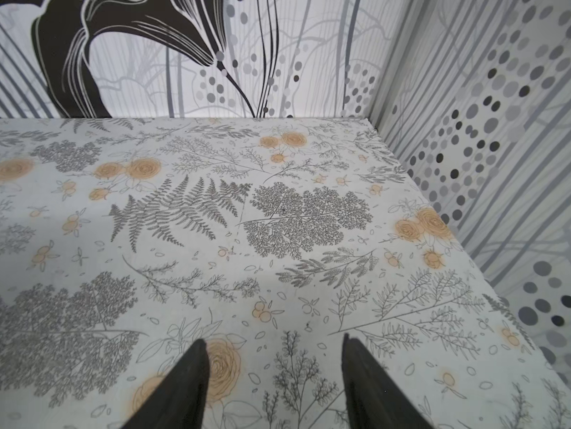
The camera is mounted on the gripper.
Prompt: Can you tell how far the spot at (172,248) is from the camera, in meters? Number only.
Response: 0.230

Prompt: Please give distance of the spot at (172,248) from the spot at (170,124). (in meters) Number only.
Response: 0.215

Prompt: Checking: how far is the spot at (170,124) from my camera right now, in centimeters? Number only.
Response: 36.0

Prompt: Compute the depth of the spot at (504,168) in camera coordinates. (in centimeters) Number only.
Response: 28.1

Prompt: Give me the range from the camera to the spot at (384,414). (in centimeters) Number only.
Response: 6.3

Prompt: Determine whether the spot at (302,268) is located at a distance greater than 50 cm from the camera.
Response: no

